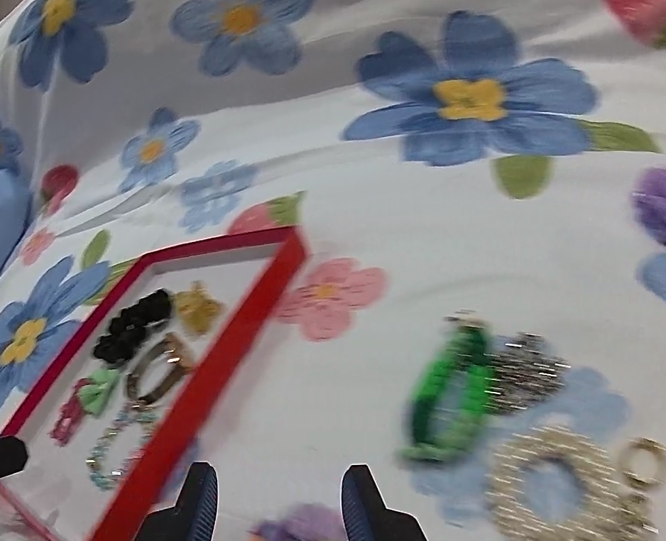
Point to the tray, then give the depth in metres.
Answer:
(187, 422), 0.235 metres

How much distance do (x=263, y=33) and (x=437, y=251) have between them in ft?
1.25

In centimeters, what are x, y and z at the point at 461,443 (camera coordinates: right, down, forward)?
(6.0, 7.5, 18.1)

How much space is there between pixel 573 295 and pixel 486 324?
0.195 ft

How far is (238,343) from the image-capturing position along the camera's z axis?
0.922 feet

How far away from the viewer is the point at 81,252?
542 millimetres

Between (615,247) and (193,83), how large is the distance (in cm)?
52.7

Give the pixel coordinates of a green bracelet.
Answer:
(449, 401)

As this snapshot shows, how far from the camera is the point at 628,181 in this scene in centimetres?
29.5

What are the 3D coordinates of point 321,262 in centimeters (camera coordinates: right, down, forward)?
(-0.9, -0.6, 34.3)

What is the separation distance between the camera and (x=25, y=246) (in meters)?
0.63

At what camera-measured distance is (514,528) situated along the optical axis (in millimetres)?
146

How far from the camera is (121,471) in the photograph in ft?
0.77

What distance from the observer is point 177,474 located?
220 mm

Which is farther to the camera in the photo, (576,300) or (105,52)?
(105,52)

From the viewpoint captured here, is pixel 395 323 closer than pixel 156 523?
No

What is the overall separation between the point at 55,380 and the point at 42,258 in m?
0.33

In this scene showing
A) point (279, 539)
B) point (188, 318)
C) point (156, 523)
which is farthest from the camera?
point (188, 318)

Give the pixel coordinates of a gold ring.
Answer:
(648, 458)

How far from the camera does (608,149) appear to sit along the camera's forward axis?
1.091ft
